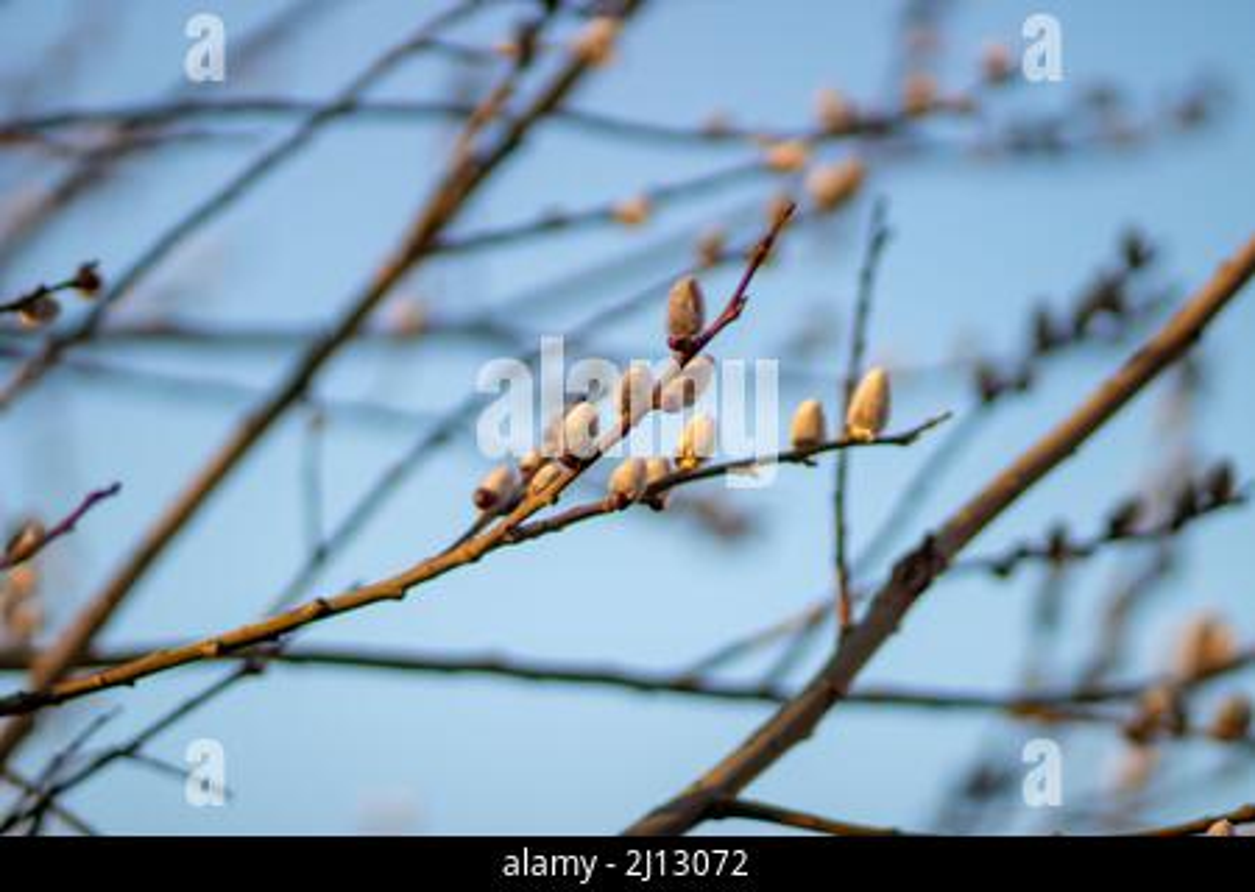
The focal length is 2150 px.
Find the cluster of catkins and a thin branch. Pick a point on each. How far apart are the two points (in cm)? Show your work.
Cluster of catkins: pixel (631, 411), depth ≈ 38.1 cm
Thin branch: pixel (849, 391), depth ≈ 48.4 cm
Difference in the image plane ≈ 5.0 cm
Depth difference = 48.4 - 38.1 = 10.3 cm
Straight-line distance = sqrt(difference in the image plane^2 + depth difference^2) = sqrt(5.0^2 + 10.3^2) = 11.4 cm
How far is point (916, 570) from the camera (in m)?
0.483
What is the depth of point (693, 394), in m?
0.389
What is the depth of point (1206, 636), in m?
0.605
